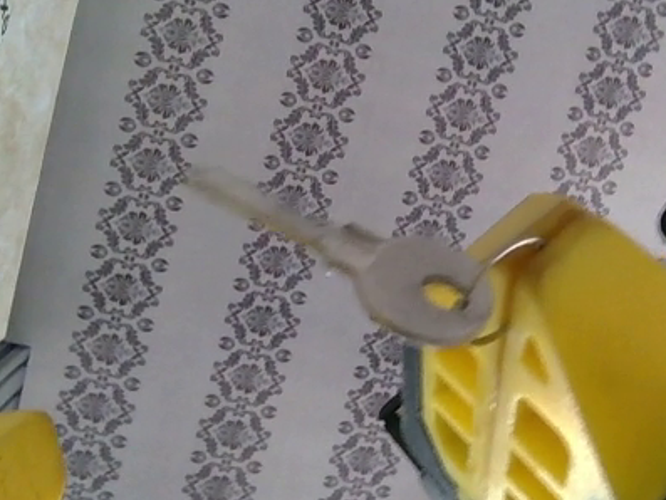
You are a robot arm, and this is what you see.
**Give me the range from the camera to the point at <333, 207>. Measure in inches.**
25 in

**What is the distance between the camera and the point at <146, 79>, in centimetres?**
59 cm

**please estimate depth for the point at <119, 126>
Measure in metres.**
0.60 m

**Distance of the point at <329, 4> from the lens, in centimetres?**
59 cm

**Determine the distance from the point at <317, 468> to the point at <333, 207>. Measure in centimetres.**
27 cm

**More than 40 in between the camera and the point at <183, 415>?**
No

